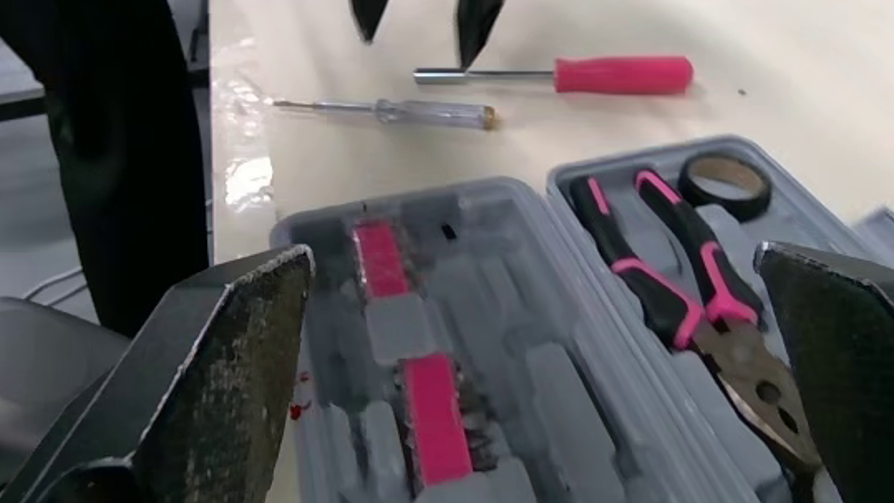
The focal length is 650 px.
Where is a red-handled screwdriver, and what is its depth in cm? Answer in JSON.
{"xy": [596, 75], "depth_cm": 38.5}
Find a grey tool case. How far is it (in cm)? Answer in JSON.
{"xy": [622, 498], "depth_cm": 20.0}
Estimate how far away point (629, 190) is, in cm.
30.5
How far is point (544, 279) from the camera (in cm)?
26.6
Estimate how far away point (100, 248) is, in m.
0.861
